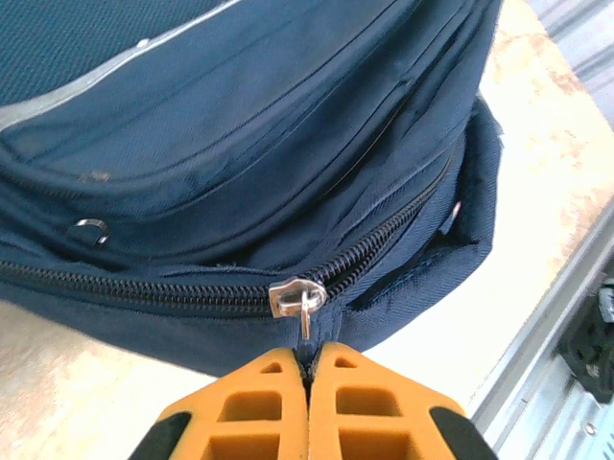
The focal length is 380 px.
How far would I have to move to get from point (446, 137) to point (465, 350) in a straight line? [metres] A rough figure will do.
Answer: 0.21 metres
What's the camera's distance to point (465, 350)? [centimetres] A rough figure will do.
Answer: 30 centimetres
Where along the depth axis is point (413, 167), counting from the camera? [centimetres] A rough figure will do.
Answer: 16 centimetres
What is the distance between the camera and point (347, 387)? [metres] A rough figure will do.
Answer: 0.07 metres
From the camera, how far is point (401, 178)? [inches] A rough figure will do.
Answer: 6 inches
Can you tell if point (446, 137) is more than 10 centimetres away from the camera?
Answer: Yes
